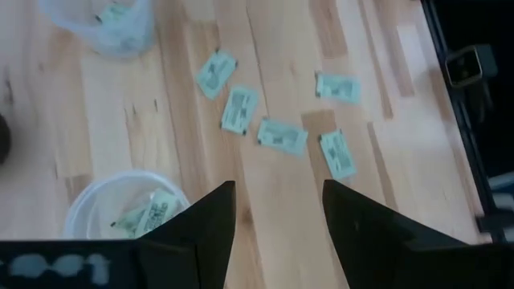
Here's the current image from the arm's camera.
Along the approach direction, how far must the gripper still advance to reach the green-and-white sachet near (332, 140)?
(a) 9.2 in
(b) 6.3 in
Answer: a
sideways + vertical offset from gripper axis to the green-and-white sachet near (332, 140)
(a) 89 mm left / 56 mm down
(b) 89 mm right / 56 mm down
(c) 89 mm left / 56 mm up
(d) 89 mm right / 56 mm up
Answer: b
